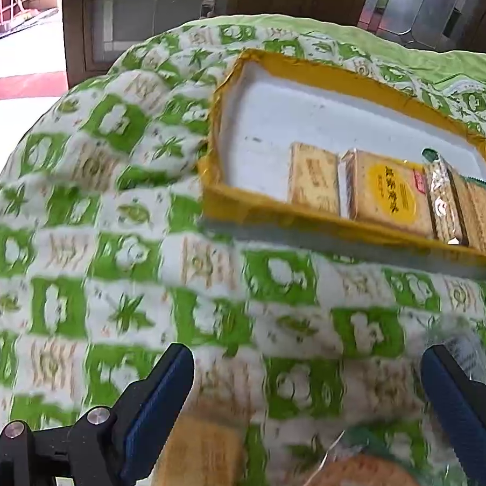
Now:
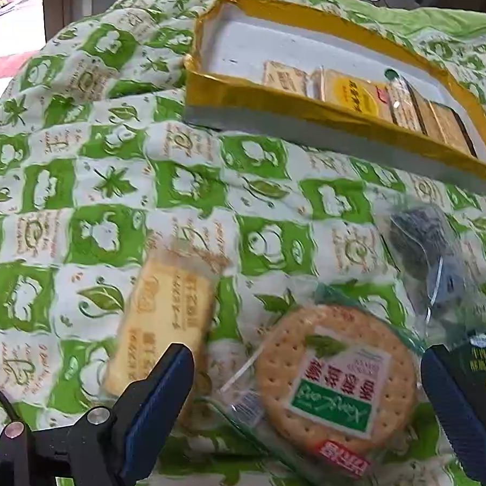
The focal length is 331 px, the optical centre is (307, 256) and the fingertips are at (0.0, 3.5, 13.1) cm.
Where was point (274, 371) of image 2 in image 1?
out of view
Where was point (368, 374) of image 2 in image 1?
out of view
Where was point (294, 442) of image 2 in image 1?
out of view
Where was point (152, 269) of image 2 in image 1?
[180, 427]
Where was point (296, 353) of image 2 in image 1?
out of view
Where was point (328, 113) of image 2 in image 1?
[362, 233]
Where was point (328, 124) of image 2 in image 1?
[362, 241]
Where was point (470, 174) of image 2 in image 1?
out of view
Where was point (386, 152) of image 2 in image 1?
[421, 261]
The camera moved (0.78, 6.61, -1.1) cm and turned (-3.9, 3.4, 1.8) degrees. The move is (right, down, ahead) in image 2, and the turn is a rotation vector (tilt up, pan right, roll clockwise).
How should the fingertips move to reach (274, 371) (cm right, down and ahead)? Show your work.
Same point in image 1: out of view, so can't triangulate
Depth ≈ 13.1 cm
Right of the camera ≈ -1.4 cm
Down from the camera ≈ 4.8 cm
From the fingertips = (right, down, depth) - fingertips = (-1.4, 4.8, 13.1) - (0.0, 3.5, 13.1) = (-1.4, 1.3, 0.0) cm
Is that point where the fingertips would close? maybe
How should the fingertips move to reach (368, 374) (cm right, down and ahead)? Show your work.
Same point in image 1: out of view, so can't triangulate
Depth ≈ 13.8 cm
Right of the camera ≈ 2.7 cm
Down from the camera ≈ 5.2 cm
From the fingertips = (right, down, depth) - fingertips = (2.7, 5.2, 13.8) - (0.0, 3.5, 13.1) = (2.7, 1.7, 0.7) cm
Is that point where the fingertips would close? no
